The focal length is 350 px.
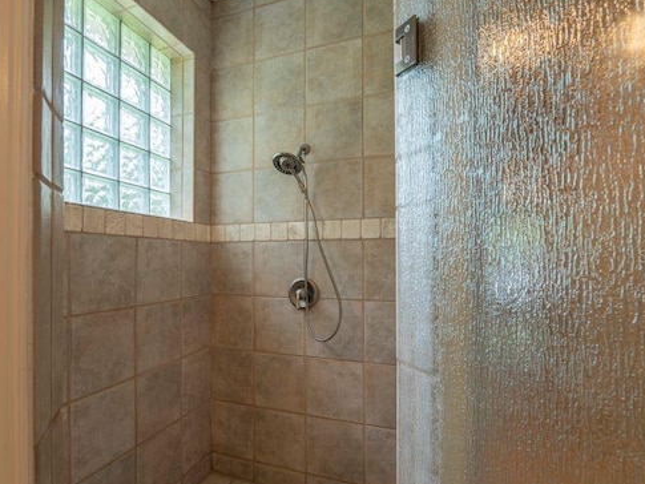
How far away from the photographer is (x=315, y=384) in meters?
1.51

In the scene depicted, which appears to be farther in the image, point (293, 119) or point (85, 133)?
point (293, 119)

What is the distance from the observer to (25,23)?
11.3 inches

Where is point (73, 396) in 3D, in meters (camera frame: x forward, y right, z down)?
(0.97, -0.76, 0.47)

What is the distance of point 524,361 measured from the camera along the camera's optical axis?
48cm

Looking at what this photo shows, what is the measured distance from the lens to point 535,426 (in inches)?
18.2

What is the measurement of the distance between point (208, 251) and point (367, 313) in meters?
0.82

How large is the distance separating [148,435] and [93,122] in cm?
121

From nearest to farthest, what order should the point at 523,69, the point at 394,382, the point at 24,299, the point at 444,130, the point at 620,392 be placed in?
1. the point at 24,299
2. the point at 620,392
3. the point at 523,69
4. the point at 444,130
5. the point at 394,382

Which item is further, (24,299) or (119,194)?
(119,194)

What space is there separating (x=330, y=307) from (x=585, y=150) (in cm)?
119

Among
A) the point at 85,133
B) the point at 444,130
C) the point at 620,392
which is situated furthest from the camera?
the point at 85,133

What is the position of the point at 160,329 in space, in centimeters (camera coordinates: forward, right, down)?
(133, -66, 35)

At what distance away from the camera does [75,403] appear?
974mm

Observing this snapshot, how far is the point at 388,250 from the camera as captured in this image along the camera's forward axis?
1.47m

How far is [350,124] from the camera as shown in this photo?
5.06 ft

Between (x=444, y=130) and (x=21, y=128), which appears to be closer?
(x=21, y=128)

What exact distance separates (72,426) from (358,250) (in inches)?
46.3

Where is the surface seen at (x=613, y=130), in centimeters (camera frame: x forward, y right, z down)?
(41, 31, -12)

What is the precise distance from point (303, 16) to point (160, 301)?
4.63 feet

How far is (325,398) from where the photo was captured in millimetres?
1496

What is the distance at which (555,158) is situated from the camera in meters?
0.45

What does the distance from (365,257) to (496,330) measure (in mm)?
984
